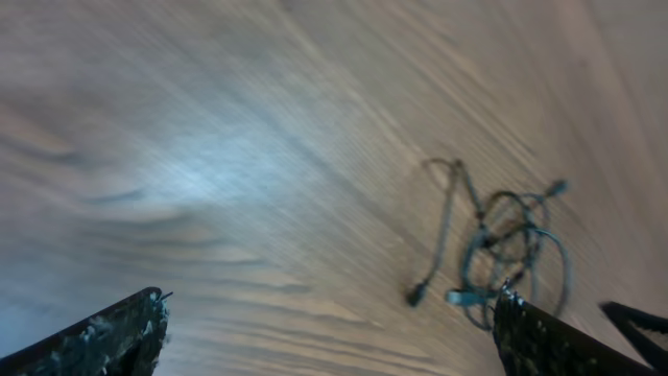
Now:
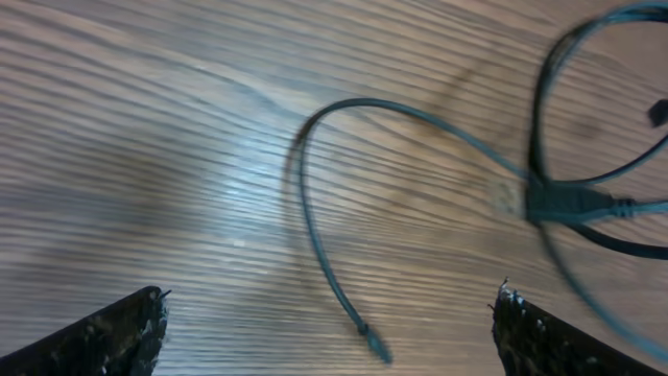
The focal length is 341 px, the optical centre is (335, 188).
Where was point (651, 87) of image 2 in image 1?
[592, 239]
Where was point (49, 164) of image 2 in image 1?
[351, 169]
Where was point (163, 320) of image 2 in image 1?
on the gripper
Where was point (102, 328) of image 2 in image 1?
on the gripper
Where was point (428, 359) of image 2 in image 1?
[448, 343]
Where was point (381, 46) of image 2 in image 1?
[482, 166]
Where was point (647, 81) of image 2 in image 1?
[591, 235]
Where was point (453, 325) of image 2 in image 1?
[464, 330]
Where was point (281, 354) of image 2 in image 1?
[393, 305]
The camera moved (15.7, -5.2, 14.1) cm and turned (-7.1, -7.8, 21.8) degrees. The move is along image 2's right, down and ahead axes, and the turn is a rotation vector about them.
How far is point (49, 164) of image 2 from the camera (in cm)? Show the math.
In image 1: (351, 169)
Lens distortion: small
Without the rotation = (351, 169) rotated by (7.1, 7.8, -21.8) degrees = (381, 113)
Parallax in x = 381 − 49 = 332 px
Pixels from centre = 381 − 335 = 46 px
Depth = (focal length × move right − pixels from centre × move ahead) / parallax = (341 × 15.7 − 46 × 14.1) / 332 = (5353.7 − 648.6) / 332 = 4705.1 / 332 = 14.2 cm
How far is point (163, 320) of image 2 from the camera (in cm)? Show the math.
In image 1: it moves with the camera, so can't triangulate
Depth ≈ 9.6 cm
